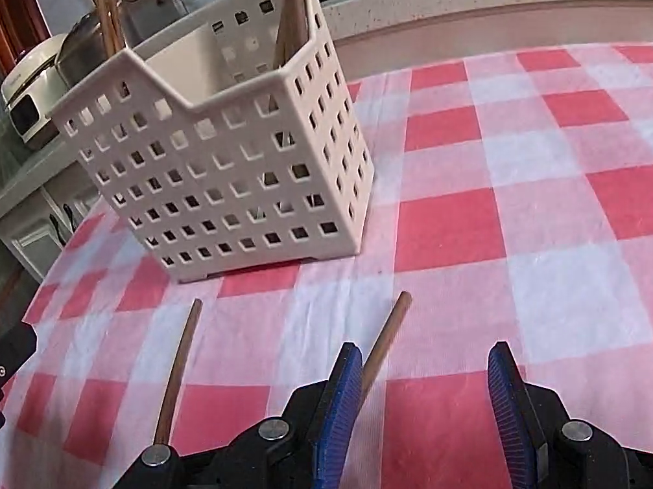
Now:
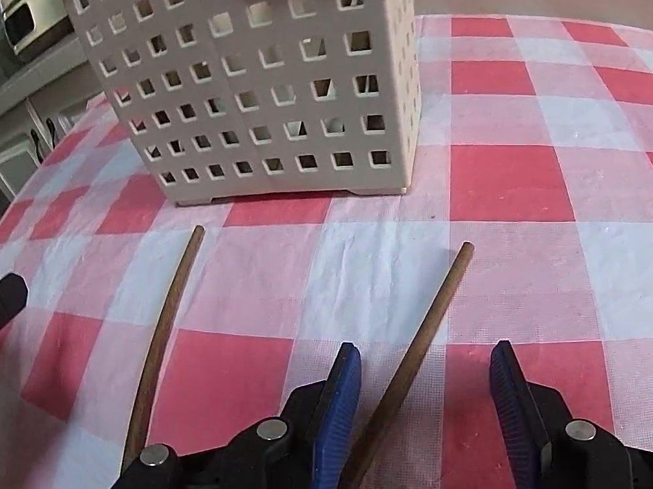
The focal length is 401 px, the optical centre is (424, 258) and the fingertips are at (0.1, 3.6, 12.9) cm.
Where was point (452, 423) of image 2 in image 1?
[389, 446]
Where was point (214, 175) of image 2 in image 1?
[203, 256]
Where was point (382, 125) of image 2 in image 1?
[322, 202]
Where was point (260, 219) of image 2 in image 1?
[244, 289]
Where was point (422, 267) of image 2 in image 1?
[369, 317]
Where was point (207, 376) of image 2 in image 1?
[207, 420]
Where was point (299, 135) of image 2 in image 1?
[261, 218]
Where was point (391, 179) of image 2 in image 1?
[342, 244]
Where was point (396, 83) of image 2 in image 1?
[323, 167]
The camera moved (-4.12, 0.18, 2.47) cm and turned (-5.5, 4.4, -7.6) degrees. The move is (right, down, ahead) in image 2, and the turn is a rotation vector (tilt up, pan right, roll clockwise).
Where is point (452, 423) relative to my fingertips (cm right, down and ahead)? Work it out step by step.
In image 1: (389, 446)
Lens distortion: significant, but it mostly cancels in the depth
With the camera's turn undone = (389, 446) rotated by (5.5, -4.4, 7.6) degrees = (338, 395)
Shift in x = 338 - 452 = -114 px
Pixels from centre = 338 - 424 = -86 px
Depth = (focal length · move right - pixels from centre · move ahead) / shift = (401 · (-4.12) - (-86) · 2.47) / (-114) = (-1652.12 - (-212.42)) / (-114) = -1439.7 / (-114) = 12.6 cm
Right of the camera ≈ 0.9 cm
Down from the camera ≈ 5.6 cm
From the fingertips = (right, down, depth) - fingertips = (0.9, 5.6, 12.6) - (0.1, 3.6, 12.9) = (0.8, 2.0, -0.3) cm
If I closed now, would that point be between the fingertips? maybe
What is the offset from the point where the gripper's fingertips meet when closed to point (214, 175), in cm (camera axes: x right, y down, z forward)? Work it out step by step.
In image 1: (203, 256)
Lens distortion: too large to triangulate
Estimated depth ≈ 18.1 cm
Right of the camera ≈ -10.7 cm
Down from the camera ≈ -4.2 cm
From the fingertips = (right, down, depth) - fingertips = (-10.7, -4.2, 18.1) - (0.1, 3.6, 12.9) = (-10.8, -7.8, 5.2) cm
If I closed now, would that point be between the fingertips? no
